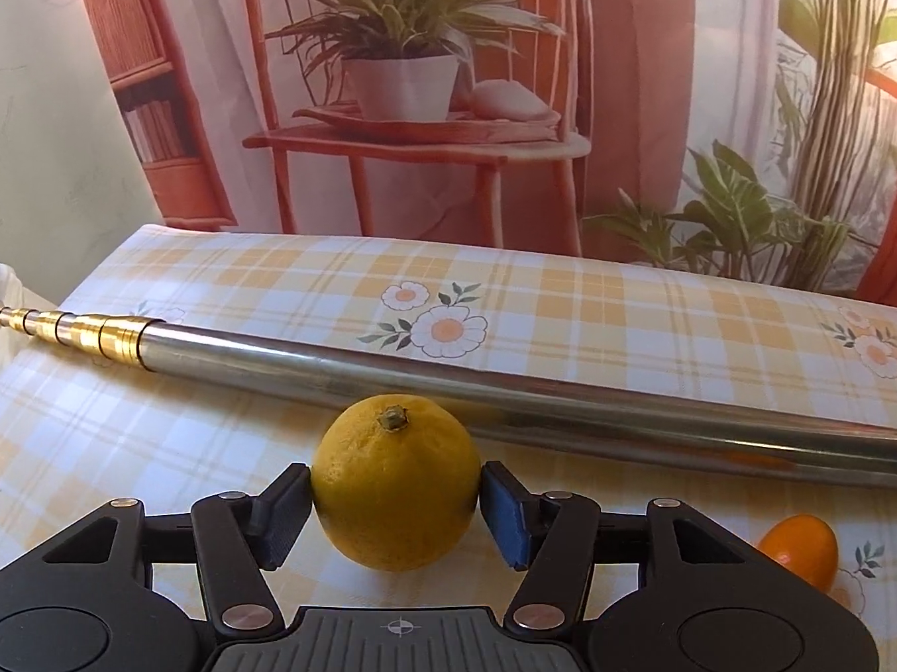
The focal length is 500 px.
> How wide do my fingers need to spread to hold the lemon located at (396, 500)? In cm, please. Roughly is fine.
approximately 4 cm
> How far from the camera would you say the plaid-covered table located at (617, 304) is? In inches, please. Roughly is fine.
approximately 10 in
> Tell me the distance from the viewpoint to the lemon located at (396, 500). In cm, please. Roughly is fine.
approximately 12 cm
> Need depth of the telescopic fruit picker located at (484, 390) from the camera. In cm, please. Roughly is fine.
approximately 19 cm
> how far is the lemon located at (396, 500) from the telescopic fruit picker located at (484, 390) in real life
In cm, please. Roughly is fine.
approximately 8 cm
